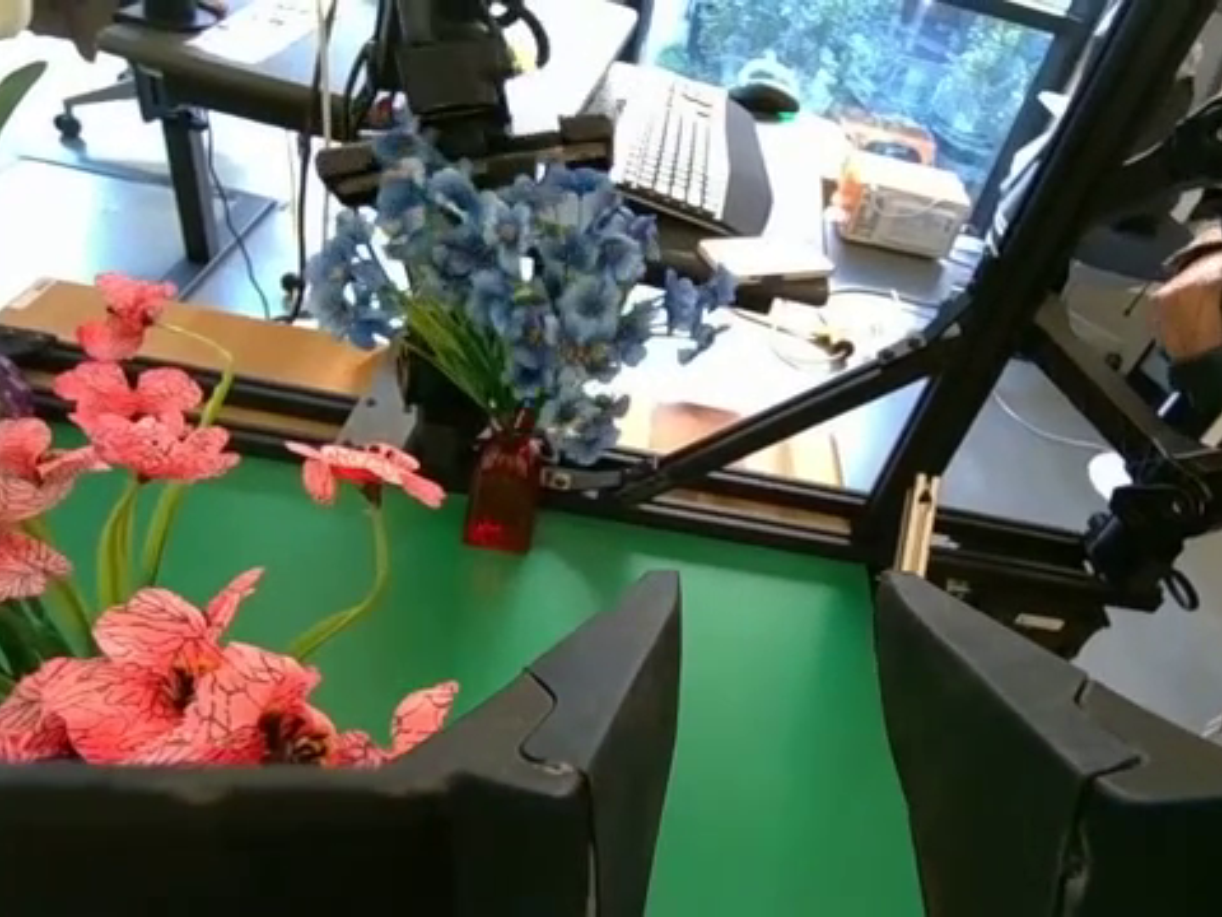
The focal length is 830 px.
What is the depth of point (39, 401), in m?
0.604
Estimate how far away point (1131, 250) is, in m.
2.420
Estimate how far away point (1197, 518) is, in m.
0.697
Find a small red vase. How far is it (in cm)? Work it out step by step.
Position in the image: (502, 510)
Opposite edges: (473, 482), (538, 492)
Size in pixels = sqrt((538 - 473)^2 + (492 - 482)^2) = 66 px
True size ≈ 4.8 cm
Distance = focal length * true size / size in pixels = 830 * 4.8 / 66 = 60.4 cm
